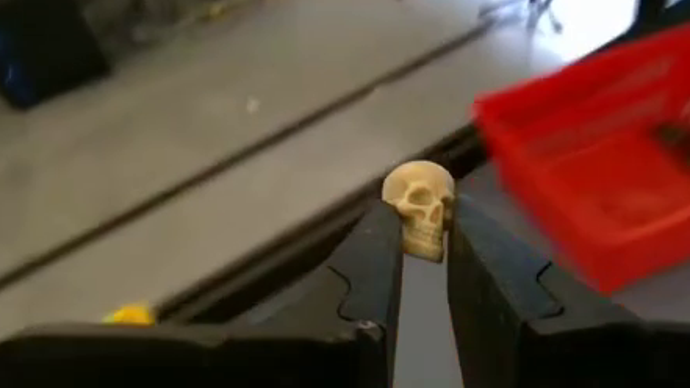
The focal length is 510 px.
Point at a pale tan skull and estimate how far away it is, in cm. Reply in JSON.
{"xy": [418, 210], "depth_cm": 10.6}
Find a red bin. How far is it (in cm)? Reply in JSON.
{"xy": [662, 152], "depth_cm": 29.6}
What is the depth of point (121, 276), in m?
1.359
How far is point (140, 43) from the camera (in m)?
2.611
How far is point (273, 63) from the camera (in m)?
2.199
